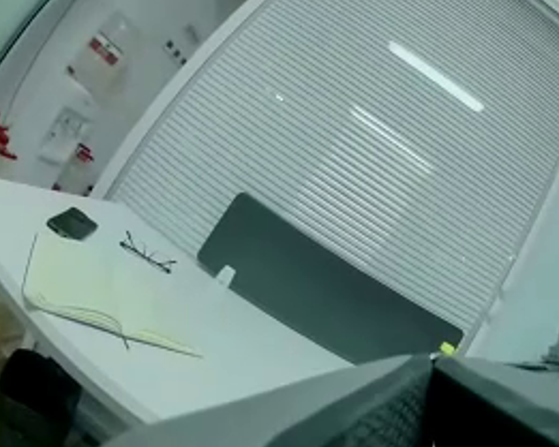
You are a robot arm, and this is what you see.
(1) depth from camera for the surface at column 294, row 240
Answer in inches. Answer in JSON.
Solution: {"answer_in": 37.2}
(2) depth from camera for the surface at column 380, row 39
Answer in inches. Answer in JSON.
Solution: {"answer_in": 38.8}
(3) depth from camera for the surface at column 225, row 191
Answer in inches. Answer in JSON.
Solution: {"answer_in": 41.3}
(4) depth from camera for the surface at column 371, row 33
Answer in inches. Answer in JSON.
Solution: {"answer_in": 39.1}
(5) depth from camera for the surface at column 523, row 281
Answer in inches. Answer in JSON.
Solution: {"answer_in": 33.5}
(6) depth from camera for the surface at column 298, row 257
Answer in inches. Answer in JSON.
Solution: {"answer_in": 37.0}
